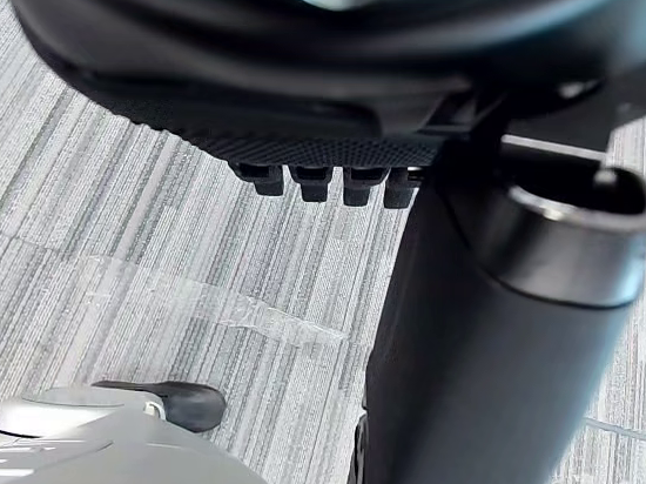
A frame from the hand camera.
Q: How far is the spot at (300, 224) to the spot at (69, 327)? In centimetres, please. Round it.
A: 39
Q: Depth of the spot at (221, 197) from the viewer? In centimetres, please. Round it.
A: 64
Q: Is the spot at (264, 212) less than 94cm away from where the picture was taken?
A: Yes.
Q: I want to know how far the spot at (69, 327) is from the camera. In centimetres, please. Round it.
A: 53
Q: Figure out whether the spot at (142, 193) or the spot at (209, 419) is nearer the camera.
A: spot at (209, 419)
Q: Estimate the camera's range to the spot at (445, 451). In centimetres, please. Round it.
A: 5
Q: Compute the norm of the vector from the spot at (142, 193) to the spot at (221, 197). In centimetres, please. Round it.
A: 13
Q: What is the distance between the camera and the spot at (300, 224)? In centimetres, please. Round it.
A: 67
